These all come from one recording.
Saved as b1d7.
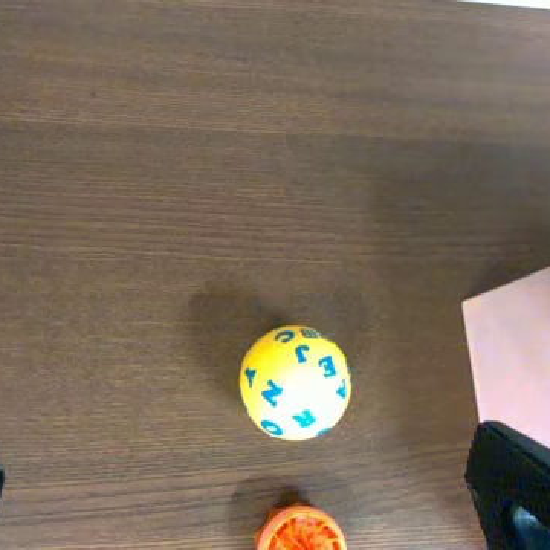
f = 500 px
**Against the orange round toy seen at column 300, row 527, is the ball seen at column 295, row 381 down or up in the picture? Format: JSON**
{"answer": "up"}

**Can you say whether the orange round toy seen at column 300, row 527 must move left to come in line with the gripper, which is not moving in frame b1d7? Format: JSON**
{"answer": true}

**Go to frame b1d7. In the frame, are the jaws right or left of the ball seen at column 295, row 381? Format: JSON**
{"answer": "left"}

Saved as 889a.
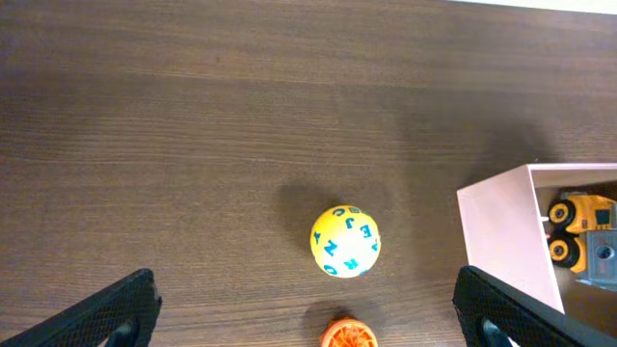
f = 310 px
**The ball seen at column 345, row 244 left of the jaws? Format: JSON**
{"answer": false}

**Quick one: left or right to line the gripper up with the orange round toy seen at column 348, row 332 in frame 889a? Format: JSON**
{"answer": "right"}

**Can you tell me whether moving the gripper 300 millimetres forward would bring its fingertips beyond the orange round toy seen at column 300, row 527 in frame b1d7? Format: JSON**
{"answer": true}

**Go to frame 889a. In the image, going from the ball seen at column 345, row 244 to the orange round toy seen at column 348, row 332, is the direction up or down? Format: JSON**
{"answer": "down"}

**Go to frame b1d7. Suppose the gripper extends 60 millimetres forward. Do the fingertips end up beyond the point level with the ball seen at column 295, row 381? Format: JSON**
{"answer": false}

